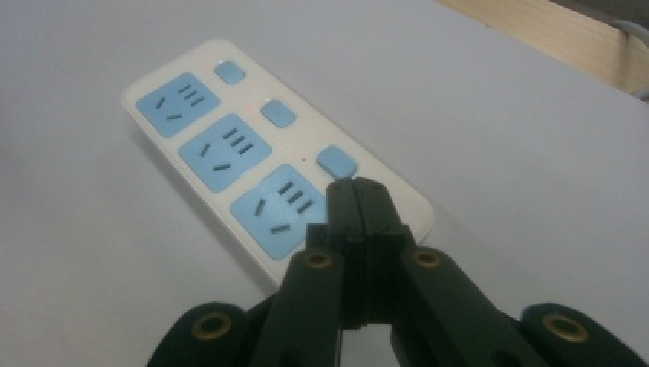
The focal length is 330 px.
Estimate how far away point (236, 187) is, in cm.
14.9
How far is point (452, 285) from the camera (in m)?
0.06
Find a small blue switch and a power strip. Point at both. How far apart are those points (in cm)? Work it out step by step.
Small blue switch: pixel (337, 162), depth ≈ 15.3 cm
Power strip: pixel (253, 147), depth ≈ 15.9 cm
Offset across the image ≈ 4.1 cm
Depth offset = 15.9 - 15.3 = 0.6 cm
Straight-line distance = √(offset across the image² + depth offset²) = √(4.1² + 0.6²) = 4.1 cm
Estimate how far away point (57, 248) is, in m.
0.17
